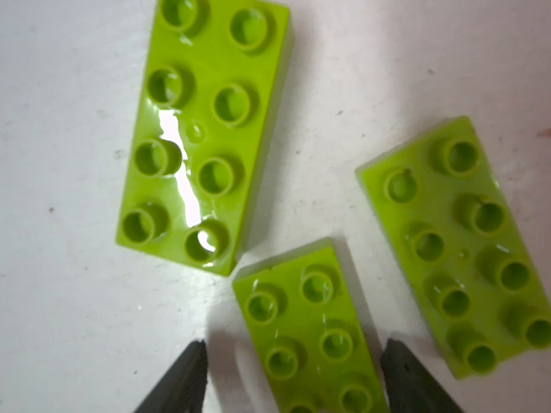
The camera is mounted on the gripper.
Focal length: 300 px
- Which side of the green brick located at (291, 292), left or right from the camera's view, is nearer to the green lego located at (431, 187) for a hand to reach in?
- right
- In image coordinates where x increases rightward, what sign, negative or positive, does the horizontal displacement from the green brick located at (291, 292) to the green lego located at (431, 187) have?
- positive
